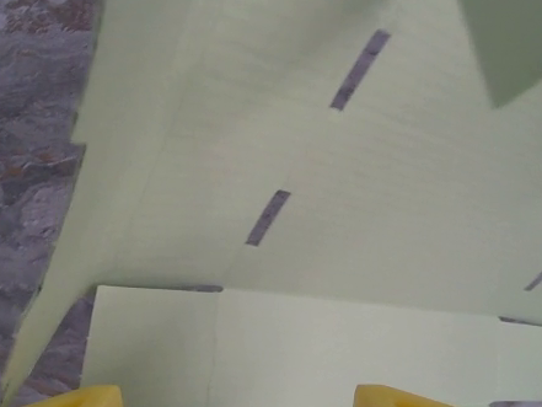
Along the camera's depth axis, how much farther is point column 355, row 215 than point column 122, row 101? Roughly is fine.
Roughly 5 centimetres
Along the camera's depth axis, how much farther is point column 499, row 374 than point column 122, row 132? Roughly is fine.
Roughly 12 centimetres
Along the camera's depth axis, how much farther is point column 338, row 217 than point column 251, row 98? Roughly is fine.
Roughly 4 centimetres
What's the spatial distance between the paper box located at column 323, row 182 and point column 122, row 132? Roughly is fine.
Roughly 6 centimetres
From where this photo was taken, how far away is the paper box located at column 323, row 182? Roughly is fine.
Roughly 13 centimetres
